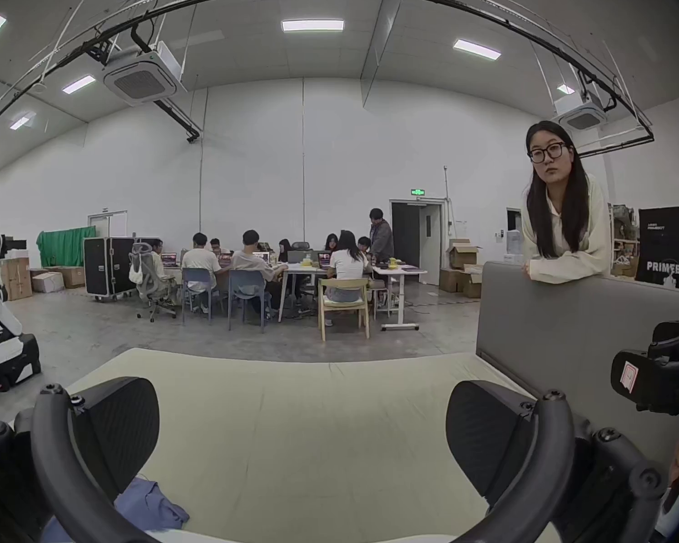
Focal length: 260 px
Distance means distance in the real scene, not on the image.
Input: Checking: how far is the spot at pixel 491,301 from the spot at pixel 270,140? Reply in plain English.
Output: Just about 5.96 m.
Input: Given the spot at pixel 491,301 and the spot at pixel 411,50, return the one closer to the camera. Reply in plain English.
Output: That's the spot at pixel 491,301.
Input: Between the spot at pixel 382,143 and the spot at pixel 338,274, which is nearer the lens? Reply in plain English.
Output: The spot at pixel 338,274, I think.
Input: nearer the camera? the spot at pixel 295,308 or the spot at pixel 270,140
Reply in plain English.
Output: the spot at pixel 295,308
